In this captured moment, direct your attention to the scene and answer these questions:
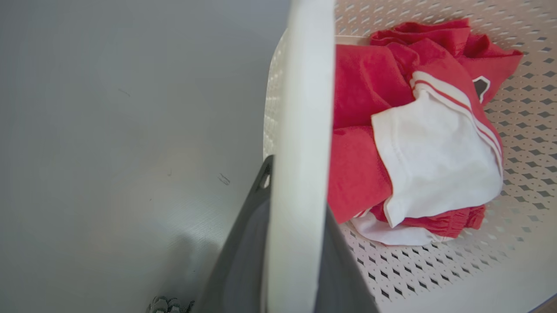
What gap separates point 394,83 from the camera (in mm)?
160

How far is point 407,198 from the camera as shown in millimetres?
168

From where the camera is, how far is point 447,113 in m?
0.152

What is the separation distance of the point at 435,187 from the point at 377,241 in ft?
0.250

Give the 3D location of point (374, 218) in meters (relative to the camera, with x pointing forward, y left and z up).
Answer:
(0.198, -0.092, -0.065)

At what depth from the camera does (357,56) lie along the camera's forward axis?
0.158 meters

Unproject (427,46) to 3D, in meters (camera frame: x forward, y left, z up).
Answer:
(0.173, -0.127, 0.087)

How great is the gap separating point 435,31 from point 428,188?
0.466 ft

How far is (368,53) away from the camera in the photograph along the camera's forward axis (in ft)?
0.524

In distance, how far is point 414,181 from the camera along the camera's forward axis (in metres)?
0.159

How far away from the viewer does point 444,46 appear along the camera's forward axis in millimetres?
182

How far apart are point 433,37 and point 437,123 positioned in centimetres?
9.2

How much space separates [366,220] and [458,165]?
8.8cm

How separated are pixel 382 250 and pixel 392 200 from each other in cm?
7.4

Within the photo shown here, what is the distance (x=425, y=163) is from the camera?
0.508 feet

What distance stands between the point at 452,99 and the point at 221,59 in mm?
286

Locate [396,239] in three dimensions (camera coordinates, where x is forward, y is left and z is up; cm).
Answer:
(20.2, -11.7, -8.8)

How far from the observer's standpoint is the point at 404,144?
150 mm
